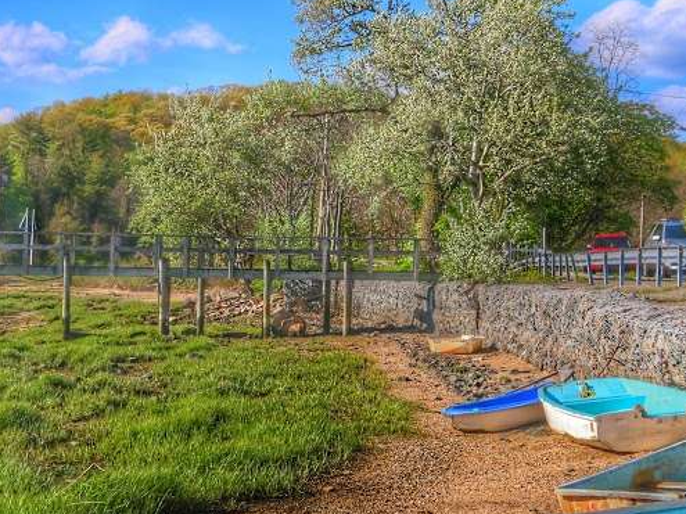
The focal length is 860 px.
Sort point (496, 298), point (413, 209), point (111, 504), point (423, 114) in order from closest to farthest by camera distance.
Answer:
1. point (111, 504)
2. point (496, 298)
3. point (423, 114)
4. point (413, 209)

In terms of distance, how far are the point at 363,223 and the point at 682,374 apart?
25769 millimetres

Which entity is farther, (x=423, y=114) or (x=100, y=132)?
(x=100, y=132)

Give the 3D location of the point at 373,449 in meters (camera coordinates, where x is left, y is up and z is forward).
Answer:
(-0.38, -2.38, 10.76)

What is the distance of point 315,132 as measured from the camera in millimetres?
35090

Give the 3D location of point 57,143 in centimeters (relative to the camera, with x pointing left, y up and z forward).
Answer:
(2180, 872, 6533)

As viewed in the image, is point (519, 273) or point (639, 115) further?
point (639, 115)

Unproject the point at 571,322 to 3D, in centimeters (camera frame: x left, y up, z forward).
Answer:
(-412, -116, 1545)

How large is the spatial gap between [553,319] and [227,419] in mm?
7377

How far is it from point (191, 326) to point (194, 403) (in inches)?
650

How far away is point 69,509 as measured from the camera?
7297mm

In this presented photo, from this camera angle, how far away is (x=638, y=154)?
32016 millimetres

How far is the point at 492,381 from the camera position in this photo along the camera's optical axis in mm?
15801

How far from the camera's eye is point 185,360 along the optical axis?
18.6 m

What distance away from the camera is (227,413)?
11.9m

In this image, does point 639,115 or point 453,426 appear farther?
point 639,115

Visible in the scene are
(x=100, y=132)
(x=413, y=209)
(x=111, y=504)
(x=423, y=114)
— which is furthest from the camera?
(x=100, y=132)

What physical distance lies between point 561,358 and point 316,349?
7.71m

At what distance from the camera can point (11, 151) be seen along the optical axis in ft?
212

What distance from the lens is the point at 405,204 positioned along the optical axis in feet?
111

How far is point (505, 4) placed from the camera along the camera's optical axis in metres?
24.6

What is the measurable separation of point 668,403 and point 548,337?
6.27 metres

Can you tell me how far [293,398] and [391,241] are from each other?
17.2 metres
